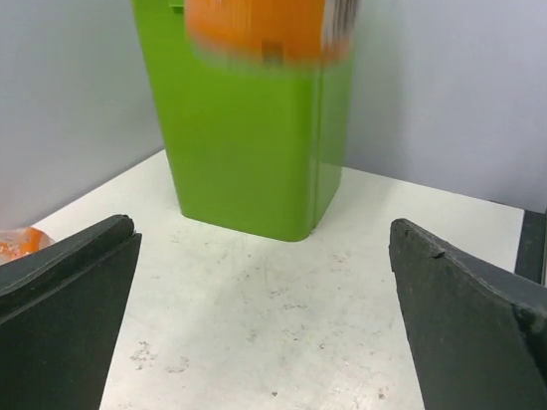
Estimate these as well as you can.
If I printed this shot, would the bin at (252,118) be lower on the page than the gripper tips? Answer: No.
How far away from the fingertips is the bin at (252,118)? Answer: 16.5 in.
